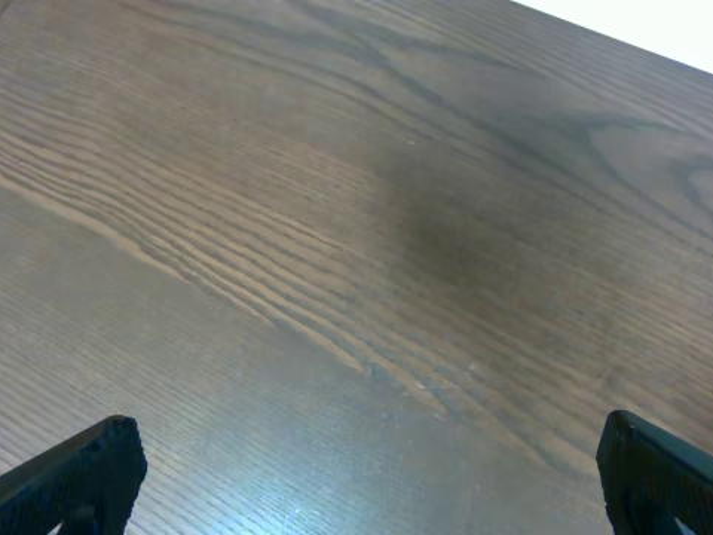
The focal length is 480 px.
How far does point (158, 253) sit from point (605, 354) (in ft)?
1.135

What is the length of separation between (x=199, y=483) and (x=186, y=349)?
9.4 cm

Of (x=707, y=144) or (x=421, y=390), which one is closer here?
(x=421, y=390)

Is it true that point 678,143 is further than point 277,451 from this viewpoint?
Yes

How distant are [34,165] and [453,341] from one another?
0.375m

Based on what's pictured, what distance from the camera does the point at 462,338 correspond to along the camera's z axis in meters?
0.354

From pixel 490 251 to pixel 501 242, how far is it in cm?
1.1

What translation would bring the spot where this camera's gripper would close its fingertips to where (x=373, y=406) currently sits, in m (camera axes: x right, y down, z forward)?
(0.013, 0.064, 0.246)

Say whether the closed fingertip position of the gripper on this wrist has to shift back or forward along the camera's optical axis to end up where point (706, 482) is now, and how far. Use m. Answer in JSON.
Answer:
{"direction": "back", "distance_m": 0.030}

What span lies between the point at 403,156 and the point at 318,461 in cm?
24.3

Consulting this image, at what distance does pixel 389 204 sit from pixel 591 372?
194 mm

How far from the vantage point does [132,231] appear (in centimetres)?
38.6

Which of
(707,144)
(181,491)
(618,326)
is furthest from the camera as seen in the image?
(707,144)

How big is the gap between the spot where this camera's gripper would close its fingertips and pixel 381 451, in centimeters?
25.6

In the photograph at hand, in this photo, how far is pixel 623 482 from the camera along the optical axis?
0.281 feet

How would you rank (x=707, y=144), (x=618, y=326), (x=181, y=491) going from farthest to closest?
(x=707, y=144), (x=618, y=326), (x=181, y=491)

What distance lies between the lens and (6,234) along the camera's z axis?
0.389 m

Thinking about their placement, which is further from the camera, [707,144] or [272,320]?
[707,144]

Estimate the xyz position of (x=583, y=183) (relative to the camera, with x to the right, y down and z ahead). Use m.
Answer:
(0.183, -0.068, 0.387)

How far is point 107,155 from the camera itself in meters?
0.407

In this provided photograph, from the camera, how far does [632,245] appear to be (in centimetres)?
37.0

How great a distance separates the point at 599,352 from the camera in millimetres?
347

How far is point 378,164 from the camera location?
0.397 m

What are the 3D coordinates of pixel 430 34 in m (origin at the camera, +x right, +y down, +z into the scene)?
(0.066, -0.210, 0.434)

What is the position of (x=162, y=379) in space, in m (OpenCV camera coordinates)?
(-0.142, 0.082, 0.352)

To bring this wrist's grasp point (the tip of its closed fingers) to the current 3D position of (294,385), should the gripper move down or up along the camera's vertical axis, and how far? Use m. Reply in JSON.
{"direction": "down", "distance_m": 0.051}

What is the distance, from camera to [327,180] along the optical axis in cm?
39.4
